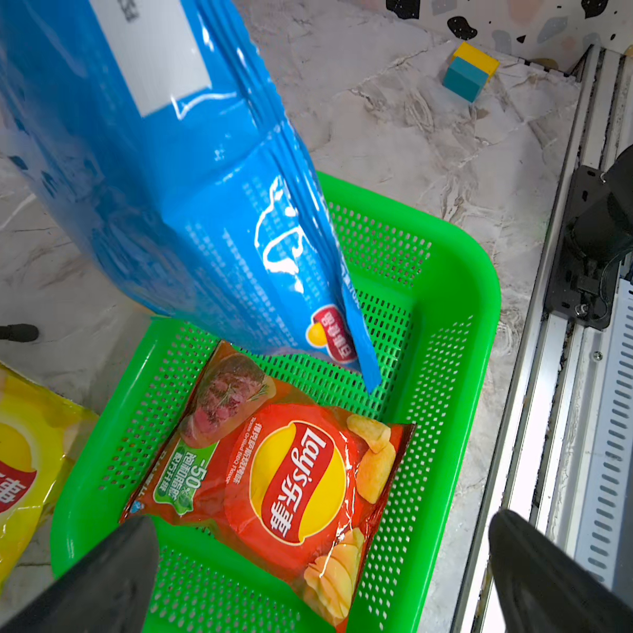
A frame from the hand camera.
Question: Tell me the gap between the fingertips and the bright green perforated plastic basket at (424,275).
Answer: 303 mm

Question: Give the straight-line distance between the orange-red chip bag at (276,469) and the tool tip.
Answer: 192 mm

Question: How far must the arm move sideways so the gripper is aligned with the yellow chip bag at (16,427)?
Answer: left 251 mm

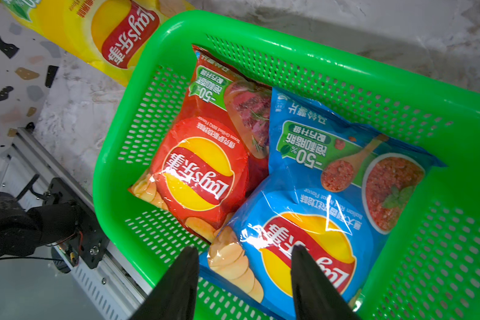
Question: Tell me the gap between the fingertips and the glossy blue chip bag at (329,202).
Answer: 106 mm

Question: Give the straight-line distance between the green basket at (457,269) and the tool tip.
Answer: 176 mm

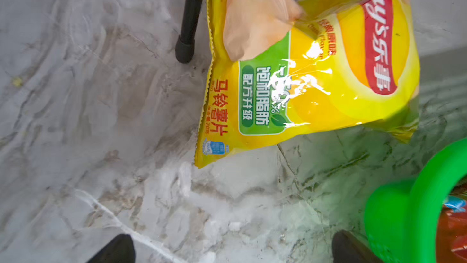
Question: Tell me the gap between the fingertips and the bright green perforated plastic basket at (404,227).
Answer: 103 mm

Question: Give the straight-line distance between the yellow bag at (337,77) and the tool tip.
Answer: 111 mm

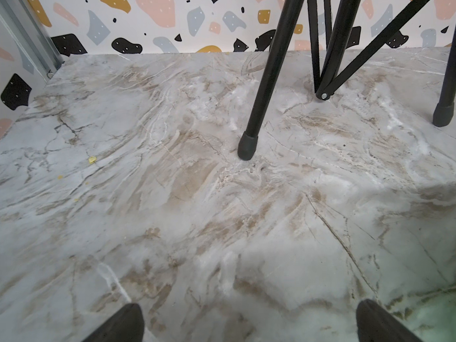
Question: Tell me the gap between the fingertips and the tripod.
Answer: 251 mm

